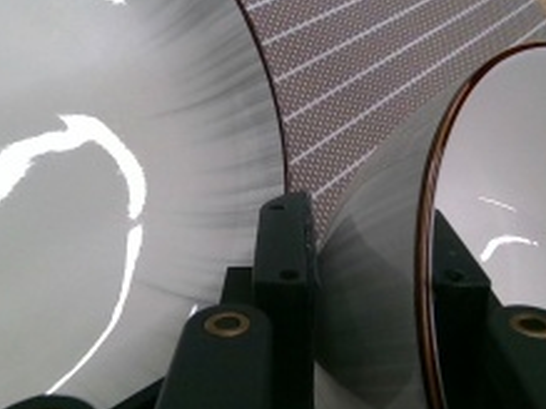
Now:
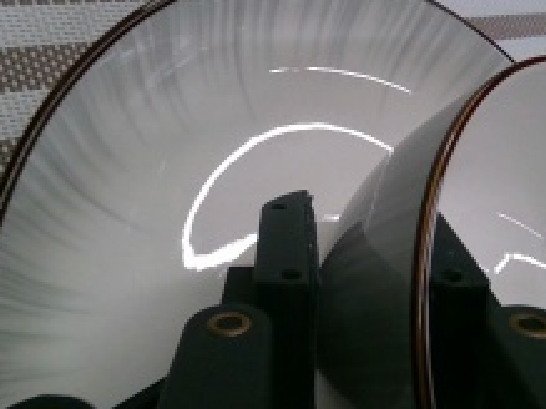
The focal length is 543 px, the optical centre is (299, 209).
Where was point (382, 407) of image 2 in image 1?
on the gripper
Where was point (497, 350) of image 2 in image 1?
on the gripper
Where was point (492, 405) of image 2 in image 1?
on the gripper
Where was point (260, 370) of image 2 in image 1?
on the gripper
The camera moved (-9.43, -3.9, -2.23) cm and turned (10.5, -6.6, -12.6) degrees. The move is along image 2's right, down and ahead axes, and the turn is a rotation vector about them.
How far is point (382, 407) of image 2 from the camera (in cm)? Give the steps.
In image 1: it moves with the camera, so can't triangulate
Depth ~ 7.5 cm
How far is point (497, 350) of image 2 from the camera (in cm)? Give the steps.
In image 1: it moves with the camera, so can't triangulate
Depth ~ 6.9 cm
